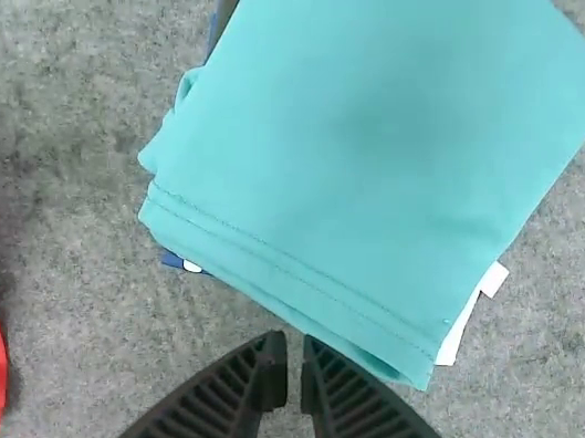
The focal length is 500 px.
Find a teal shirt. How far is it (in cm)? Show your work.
Pixel: (378, 166)
Edges: (223, 34), (518, 231)
Size in the image = √((518 − 223)² + (231 − 34)²) = 355 px
Actual size ≈ 14.0 cm
Depth = focal length × actual size / size in the image = 500 × 14.0 / 355 = 19.7 cm
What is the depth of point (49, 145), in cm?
25.6
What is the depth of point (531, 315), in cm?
29.0
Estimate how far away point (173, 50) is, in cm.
25.8
